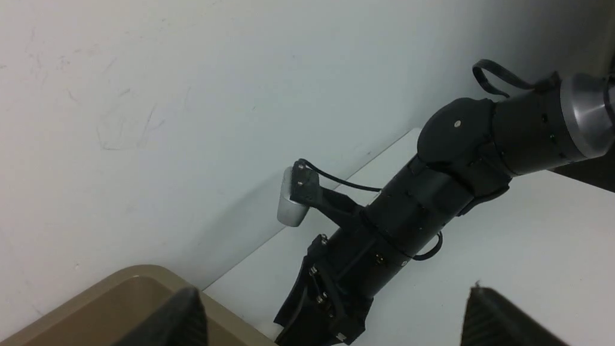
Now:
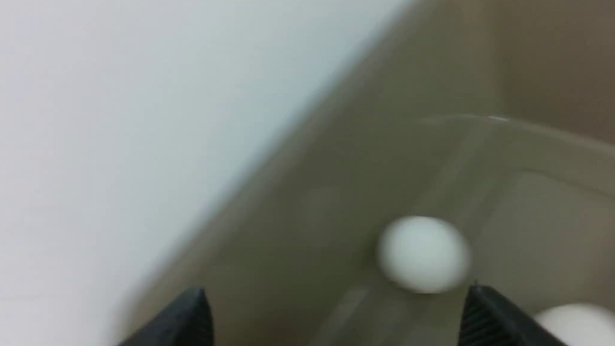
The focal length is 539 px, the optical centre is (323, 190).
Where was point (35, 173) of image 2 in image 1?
out of view
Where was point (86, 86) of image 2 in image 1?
out of view
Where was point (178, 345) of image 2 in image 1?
on the gripper
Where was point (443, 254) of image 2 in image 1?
out of view
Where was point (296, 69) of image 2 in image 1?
out of view
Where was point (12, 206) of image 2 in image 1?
out of view
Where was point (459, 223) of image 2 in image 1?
out of view
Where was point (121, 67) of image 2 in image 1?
out of view
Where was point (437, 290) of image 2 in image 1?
out of view
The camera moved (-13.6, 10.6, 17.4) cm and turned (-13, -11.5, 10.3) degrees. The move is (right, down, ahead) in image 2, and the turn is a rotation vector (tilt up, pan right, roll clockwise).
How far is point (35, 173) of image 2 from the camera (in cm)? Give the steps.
In image 1: out of view, so can't triangulate
Depth by eye ~ 19.0 cm
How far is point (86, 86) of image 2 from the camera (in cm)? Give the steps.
In image 1: out of view, so can't triangulate
Depth by eye ~ 19.3 cm
